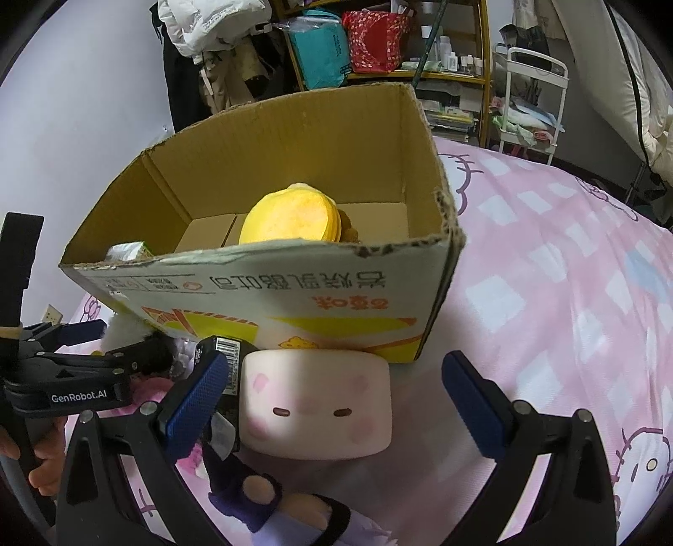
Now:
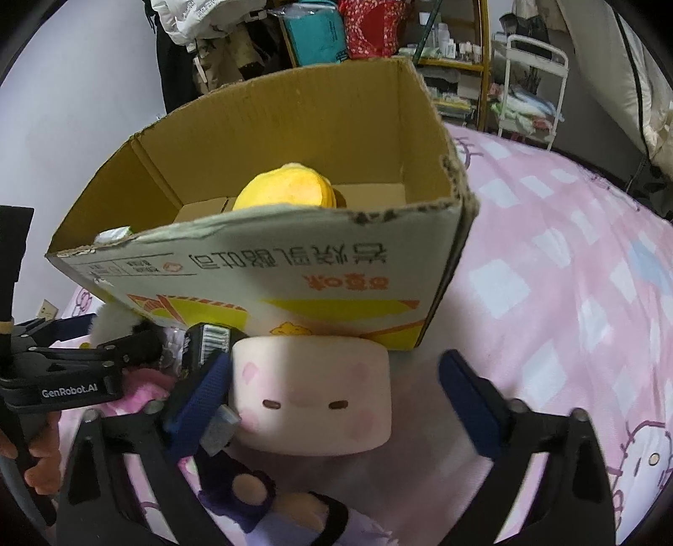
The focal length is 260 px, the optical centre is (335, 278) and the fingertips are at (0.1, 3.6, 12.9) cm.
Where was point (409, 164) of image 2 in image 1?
[410, 186]
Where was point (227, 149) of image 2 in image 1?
[236, 168]
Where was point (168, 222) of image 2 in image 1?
[186, 244]
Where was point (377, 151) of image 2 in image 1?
[380, 172]
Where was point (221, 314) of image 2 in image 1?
[233, 328]
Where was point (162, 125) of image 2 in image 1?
[172, 142]
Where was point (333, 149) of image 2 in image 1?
[337, 169]
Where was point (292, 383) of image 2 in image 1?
[300, 392]
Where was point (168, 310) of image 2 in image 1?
[181, 322]
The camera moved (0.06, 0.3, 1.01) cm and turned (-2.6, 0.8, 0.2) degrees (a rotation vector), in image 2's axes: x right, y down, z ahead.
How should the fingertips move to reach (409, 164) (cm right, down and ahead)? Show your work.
Same point in image 1: (410, 186)
Lens distortion: too large to triangulate
Estimated depth ≈ 15.0 cm
Right of the camera ≈ 4.8 cm
Down from the camera ≈ -7.3 cm
Offset = (right, down, depth) - fingertips = (4.8, -7.3, 15.0) - (0.1, 3.6, 12.9) = (4.7, -10.9, 2.1) cm
Between the fingers? no
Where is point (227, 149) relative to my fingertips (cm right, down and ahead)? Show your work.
Same point in image 1: (236, 168)
Lens distortion: too large to triangulate
Estimated depth ≈ 18.8 cm
Right of the camera ≈ -9.2 cm
Down from the camera ≈ -11.0 cm
Offset = (right, down, depth) - fingertips = (-9.2, -11.0, 18.8) - (0.1, 3.6, 12.9) = (-9.3, -14.6, 5.9) cm
Between the fingers? no
